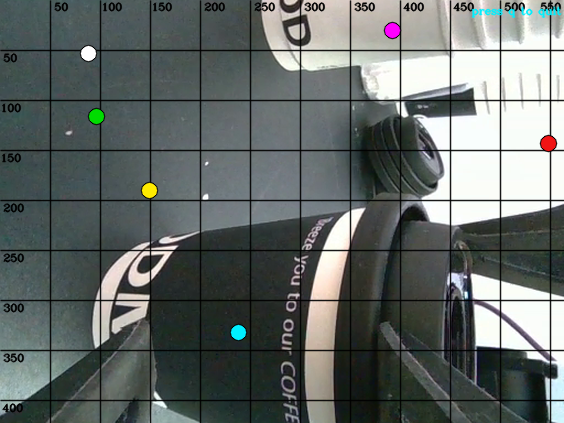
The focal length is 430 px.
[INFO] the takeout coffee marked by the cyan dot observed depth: 11.3 cm
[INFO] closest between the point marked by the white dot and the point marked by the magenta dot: The point marked by the white dot
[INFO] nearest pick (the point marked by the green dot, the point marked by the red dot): The point marked by the green dot
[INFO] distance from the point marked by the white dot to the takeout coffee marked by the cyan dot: 12.1 cm
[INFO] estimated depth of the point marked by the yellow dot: 18.5 cm
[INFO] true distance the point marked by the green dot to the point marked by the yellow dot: 3.8 cm
